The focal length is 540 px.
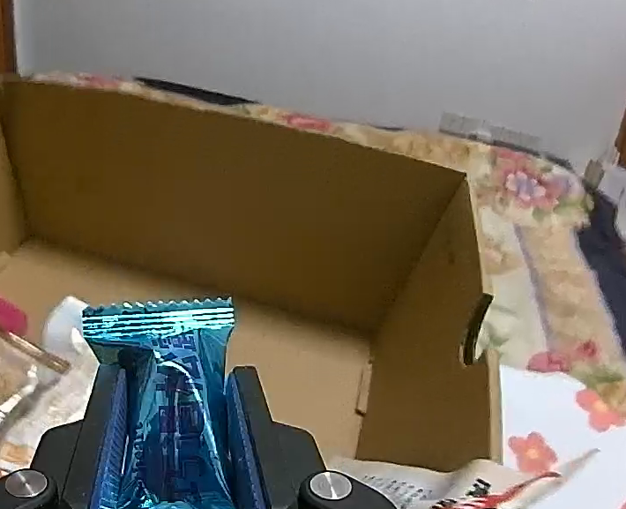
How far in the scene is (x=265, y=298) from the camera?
0.354 metres

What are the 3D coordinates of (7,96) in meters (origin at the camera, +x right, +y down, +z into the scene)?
(-0.197, -0.106, 0.306)

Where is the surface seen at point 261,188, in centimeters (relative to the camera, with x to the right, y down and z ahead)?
(-3.0, -3.8, 31.3)

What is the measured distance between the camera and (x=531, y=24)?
180.2cm

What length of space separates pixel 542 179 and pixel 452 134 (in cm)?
90.3

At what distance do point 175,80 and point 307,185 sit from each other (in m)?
1.962

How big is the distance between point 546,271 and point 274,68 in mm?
1412

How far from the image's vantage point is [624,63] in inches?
71.52

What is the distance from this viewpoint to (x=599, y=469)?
0.965 feet

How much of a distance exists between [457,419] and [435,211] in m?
0.147

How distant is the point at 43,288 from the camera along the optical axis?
1.069ft

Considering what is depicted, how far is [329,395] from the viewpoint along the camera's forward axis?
1.009 ft

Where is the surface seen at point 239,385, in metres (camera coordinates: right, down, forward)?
(-0.015, 0.027, 0.110)

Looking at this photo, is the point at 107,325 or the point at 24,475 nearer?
the point at 24,475

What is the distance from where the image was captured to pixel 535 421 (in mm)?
320

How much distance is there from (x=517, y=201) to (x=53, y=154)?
106.8 centimetres

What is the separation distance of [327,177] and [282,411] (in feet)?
0.432

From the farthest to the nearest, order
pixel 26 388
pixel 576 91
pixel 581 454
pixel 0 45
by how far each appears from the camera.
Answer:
pixel 576 91
pixel 0 45
pixel 581 454
pixel 26 388

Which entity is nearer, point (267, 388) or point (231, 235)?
point (267, 388)

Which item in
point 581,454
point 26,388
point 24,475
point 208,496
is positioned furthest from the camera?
point 581,454

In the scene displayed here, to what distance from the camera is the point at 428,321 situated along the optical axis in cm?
26.1

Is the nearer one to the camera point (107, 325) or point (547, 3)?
point (107, 325)

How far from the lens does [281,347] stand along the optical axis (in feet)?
1.088
